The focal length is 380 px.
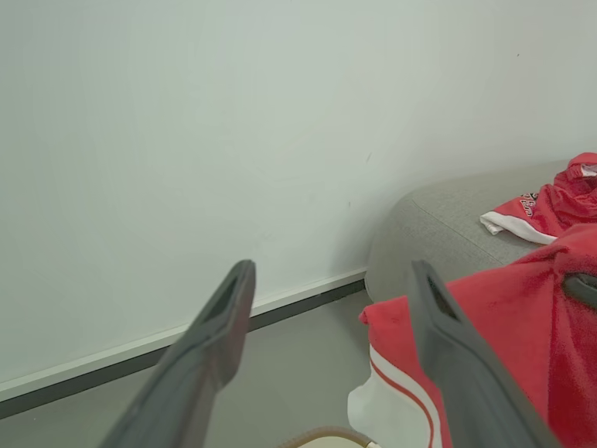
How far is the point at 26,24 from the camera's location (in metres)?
0.420

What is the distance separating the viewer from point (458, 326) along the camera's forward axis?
8.8 centimetres

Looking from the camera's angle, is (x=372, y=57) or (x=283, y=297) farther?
(x=283, y=297)

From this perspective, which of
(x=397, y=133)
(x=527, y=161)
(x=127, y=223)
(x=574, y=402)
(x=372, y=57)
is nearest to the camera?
(x=574, y=402)

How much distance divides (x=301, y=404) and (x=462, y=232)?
15.96 inches

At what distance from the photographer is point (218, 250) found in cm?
66.8

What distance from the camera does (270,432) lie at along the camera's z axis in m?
0.597

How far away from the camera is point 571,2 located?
826mm

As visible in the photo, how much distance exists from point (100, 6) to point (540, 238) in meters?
0.621

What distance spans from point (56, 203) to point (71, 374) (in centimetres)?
29.4

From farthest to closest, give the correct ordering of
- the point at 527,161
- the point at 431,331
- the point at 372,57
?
the point at 527,161 → the point at 372,57 → the point at 431,331

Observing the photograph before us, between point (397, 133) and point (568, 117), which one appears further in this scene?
point (568, 117)

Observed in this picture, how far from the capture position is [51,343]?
583mm

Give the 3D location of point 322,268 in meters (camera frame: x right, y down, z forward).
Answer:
(0.053, 0.100, 0.828)

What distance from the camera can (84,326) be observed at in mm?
601

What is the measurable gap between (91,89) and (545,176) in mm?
777

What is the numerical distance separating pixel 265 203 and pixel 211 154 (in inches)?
5.22

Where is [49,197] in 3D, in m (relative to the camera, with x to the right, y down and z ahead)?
(-0.317, -0.033, 0.501)

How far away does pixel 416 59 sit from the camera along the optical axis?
2.298 ft

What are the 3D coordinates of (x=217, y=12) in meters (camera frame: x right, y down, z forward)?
(-0.102, -0.269, 0.510)

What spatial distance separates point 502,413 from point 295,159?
2.036ft

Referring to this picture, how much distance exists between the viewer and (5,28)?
0.414 metres

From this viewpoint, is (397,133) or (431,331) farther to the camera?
(397,133)
